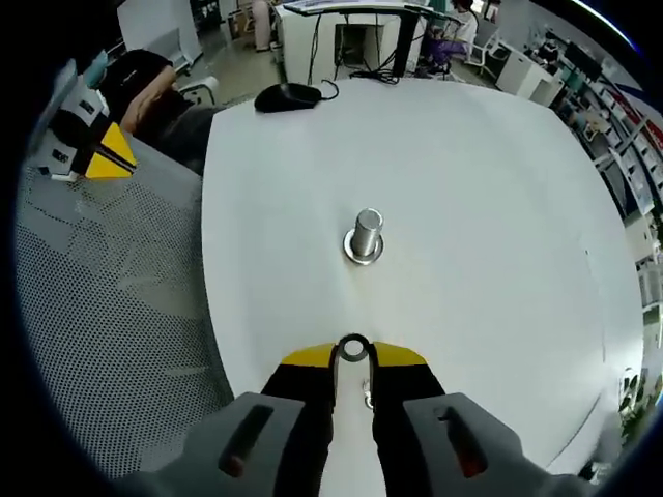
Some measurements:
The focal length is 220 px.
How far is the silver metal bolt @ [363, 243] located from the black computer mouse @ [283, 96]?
27.4 cm

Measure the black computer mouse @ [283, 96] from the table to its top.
3.1 cm

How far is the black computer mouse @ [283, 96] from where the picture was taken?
26.9 cm

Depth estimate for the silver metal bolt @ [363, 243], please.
16.6 cm

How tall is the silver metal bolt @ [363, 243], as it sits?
6.8 cm

